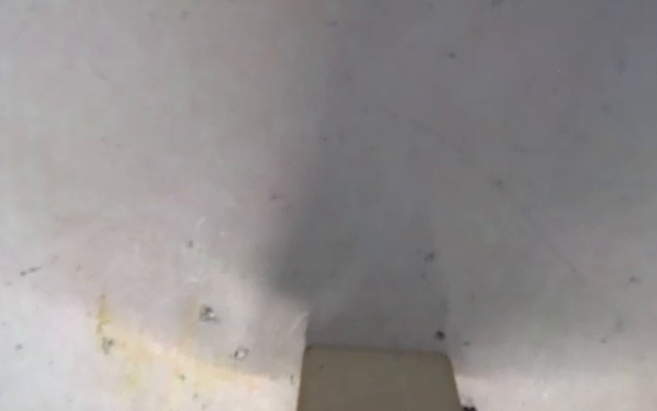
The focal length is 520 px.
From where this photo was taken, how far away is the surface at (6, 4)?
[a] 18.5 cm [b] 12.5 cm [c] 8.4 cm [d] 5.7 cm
c

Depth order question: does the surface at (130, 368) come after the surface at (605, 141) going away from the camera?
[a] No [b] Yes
b

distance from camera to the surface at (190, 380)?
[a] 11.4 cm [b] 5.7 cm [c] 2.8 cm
a

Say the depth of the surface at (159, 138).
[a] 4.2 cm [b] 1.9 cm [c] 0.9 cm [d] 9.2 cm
d

